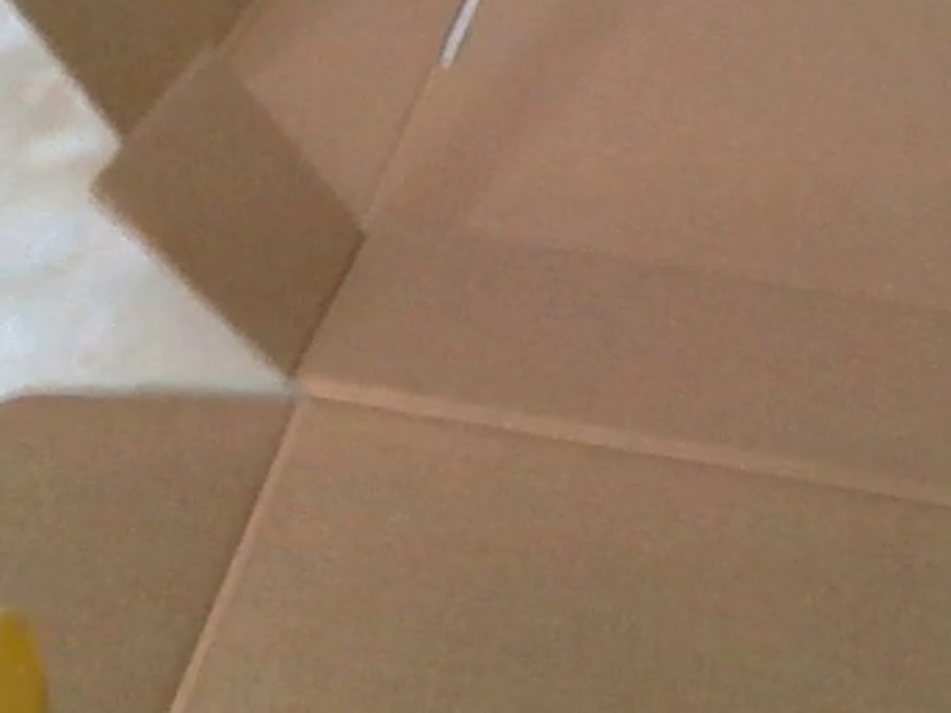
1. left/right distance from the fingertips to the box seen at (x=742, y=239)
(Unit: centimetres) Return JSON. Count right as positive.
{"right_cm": 3.7}
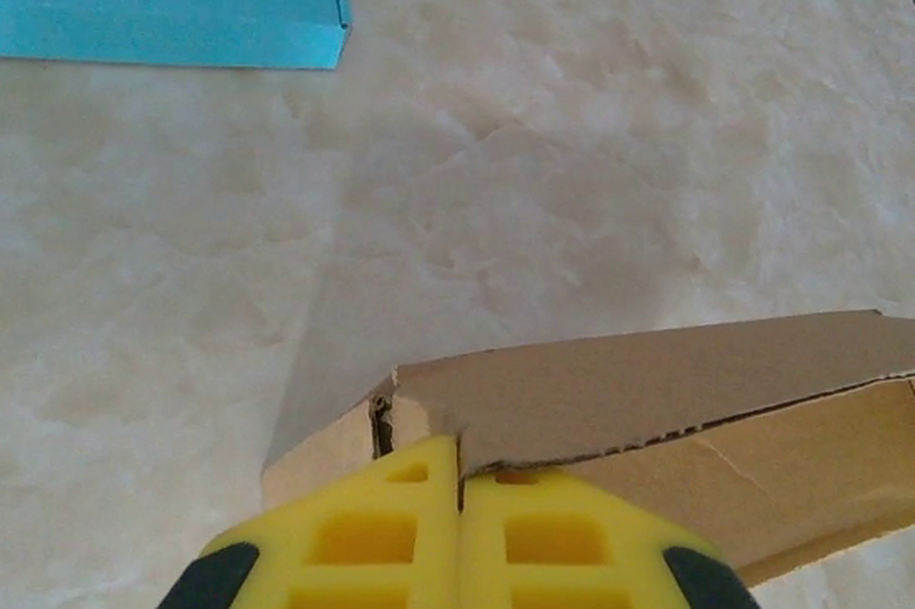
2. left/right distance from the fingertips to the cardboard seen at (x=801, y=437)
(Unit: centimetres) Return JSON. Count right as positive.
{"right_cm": 8.0}
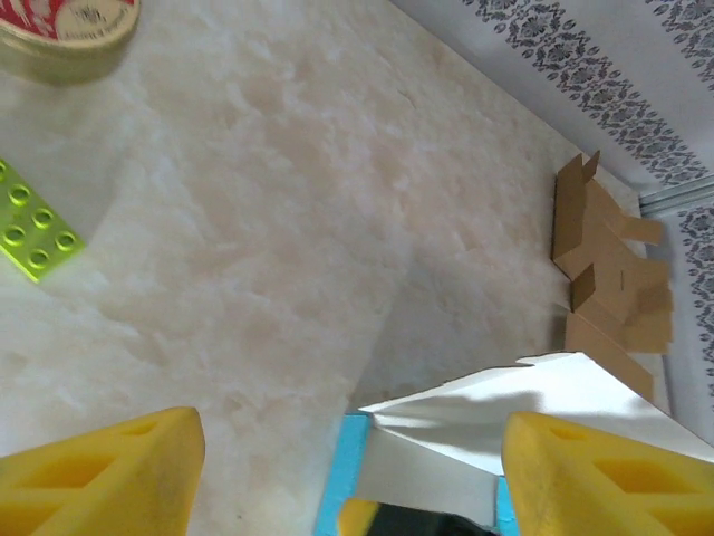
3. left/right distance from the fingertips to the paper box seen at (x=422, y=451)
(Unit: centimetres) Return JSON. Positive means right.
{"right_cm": 6.0}
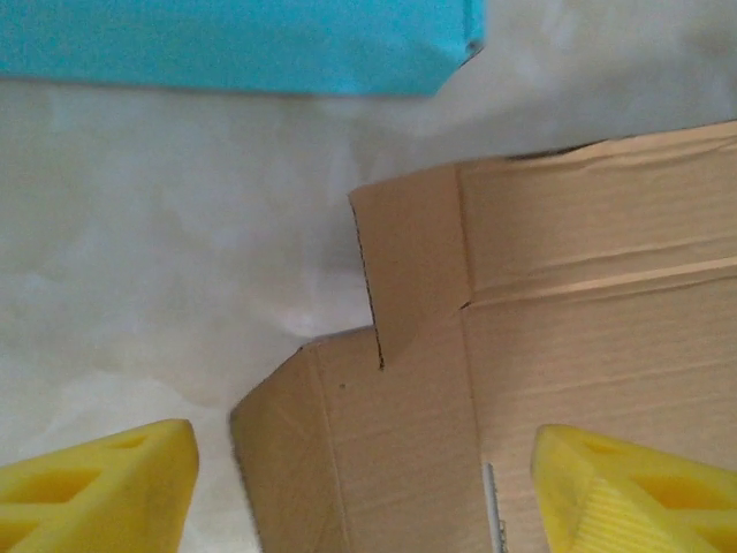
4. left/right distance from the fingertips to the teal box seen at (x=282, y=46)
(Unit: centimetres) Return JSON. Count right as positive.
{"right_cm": -2.0}
